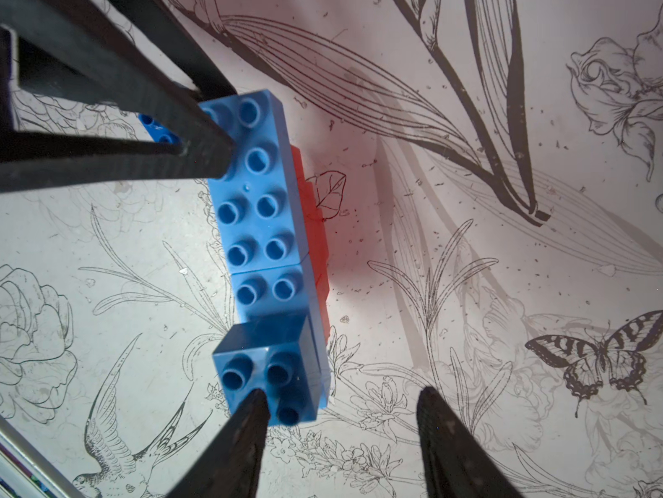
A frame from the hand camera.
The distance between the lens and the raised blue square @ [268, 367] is 0.097 m.
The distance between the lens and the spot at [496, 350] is 0.195 m.
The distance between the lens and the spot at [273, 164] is 0.108 m.
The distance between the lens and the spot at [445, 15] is 0.158 m.
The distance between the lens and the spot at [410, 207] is 0.182 m.
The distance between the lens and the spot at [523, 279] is 0.183 m.
